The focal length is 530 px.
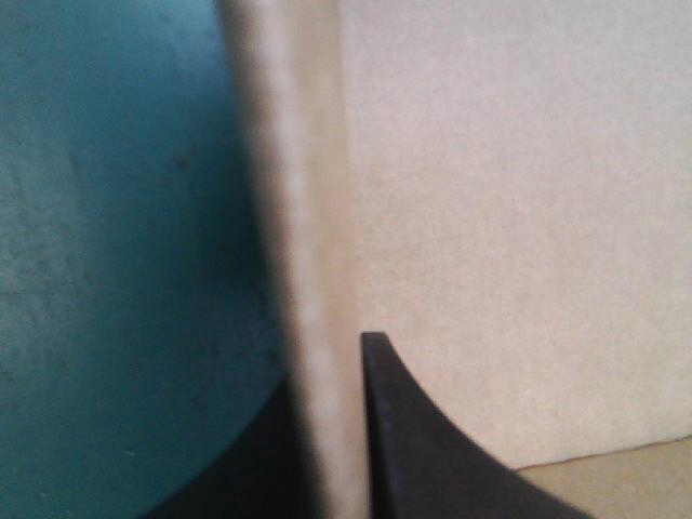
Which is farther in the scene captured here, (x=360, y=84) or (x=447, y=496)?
(x=360, y=84)

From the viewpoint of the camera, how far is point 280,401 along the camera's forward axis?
88mm

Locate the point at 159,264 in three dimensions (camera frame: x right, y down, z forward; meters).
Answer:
(-0.055, 0.009, 0.161)

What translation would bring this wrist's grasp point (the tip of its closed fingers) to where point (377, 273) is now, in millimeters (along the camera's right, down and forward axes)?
(10, -19, 46)

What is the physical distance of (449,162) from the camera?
0.164m

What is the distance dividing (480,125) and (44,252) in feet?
0.436

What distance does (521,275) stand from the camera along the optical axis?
0.176 meters

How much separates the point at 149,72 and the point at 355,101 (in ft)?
0.187

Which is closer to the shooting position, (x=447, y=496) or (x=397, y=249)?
(x=447, y=496)

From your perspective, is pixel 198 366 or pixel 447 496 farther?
pixel 198 366

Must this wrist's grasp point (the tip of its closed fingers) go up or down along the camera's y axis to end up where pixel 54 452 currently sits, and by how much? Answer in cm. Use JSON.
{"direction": "down", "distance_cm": 3.7}

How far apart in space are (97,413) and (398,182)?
118mm

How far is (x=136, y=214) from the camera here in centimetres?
15.6

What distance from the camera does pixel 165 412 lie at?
17.3 centimetres

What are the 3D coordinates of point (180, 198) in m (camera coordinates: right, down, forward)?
(-0.047, -0.010, 0.157)

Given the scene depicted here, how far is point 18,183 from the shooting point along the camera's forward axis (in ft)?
0.489

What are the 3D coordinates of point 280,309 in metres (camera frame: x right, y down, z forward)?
(-0.019, 0.025, 0.170)

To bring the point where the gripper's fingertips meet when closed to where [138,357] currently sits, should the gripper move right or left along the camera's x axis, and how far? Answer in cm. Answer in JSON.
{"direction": "left", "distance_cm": 6.4}

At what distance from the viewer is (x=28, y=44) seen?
0.465 feet

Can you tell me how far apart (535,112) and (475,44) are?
0.029 m

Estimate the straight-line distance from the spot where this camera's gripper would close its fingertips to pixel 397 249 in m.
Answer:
0.055

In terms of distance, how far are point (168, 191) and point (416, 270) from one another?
3.11 inches

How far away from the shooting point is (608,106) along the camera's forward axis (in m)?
0.168

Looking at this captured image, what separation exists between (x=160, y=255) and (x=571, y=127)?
132mm

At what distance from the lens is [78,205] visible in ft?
0.502
